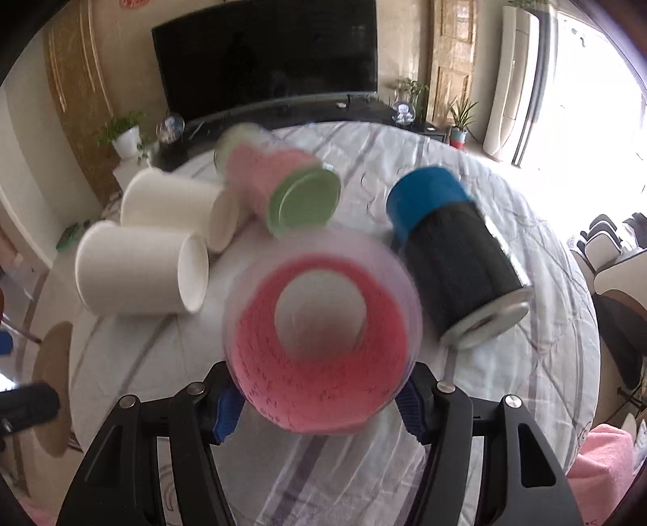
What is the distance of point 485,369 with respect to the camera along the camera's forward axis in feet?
0.406

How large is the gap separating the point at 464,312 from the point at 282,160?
0.483ft

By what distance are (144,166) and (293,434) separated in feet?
5.682

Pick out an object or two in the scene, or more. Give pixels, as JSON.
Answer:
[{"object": "pink cloth", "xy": [603, 465]}]

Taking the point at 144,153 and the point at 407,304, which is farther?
the point at 144,153

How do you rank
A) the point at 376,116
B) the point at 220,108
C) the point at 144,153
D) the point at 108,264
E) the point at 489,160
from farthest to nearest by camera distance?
the point at 489,160 → the point at 376,116 → the point at 220,108 → the point at 144,153 → the point at 108,264

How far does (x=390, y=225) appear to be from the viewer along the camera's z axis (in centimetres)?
20.4

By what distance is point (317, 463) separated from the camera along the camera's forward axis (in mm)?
102

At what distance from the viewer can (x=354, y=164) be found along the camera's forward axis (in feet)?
0.876

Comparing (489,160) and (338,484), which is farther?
(489,160)

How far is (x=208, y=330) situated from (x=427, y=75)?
2.344m

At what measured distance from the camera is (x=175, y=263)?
0.125 meters

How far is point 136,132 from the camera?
41.47 inches

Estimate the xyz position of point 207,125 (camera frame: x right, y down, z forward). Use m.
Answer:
(-0.763, -1.033, 1.348)

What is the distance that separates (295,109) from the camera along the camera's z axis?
4.601 ft

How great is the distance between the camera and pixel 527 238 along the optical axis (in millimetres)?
185

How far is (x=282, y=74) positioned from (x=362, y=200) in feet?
5.272

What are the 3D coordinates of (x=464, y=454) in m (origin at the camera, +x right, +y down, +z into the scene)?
(0.037, 0.046, 0.044)
